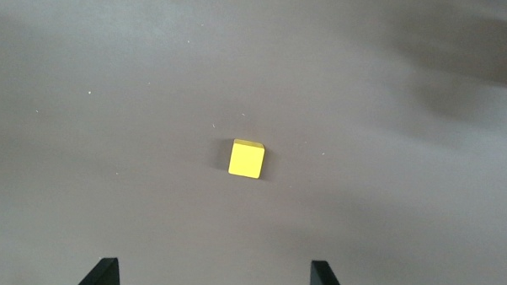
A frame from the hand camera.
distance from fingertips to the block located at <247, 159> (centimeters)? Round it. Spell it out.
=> thirty-six centimetres
